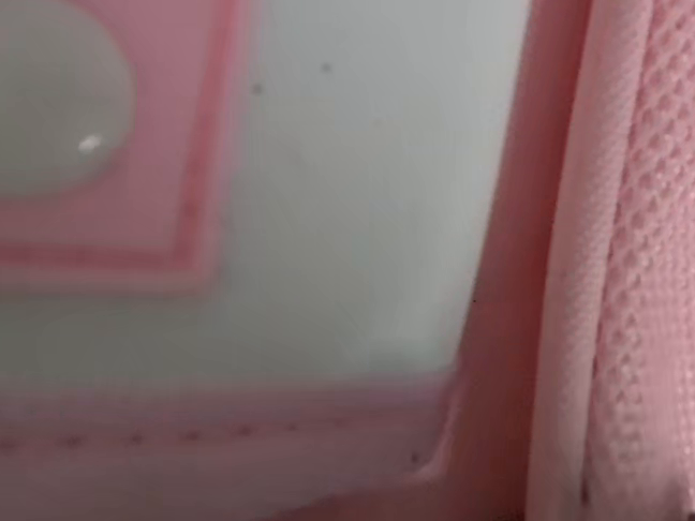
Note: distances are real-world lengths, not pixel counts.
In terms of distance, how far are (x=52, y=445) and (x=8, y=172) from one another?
0.98 inches

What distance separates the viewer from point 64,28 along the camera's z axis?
0.072 metres

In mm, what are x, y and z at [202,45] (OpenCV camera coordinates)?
(-12, -19, 73)

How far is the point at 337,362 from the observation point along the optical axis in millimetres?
90

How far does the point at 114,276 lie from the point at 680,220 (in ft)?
0.196

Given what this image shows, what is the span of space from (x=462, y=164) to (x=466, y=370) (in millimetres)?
25

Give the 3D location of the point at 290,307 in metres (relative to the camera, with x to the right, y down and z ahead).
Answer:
(-0.005, 0.004, 0.086)

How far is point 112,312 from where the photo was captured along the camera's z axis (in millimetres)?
82

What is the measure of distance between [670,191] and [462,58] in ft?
0.094

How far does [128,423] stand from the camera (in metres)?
0.086

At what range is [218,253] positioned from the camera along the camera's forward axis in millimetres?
82

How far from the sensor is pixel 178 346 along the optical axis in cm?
8.5

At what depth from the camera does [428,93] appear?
0.256 feet

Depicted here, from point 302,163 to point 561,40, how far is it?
0.030 meters

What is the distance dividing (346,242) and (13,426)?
0.107 ft

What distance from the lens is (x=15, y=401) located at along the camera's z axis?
83mm

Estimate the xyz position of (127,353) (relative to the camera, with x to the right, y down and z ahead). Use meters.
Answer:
(-0.019, 0.008, 0.084)

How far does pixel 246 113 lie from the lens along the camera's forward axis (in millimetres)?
76
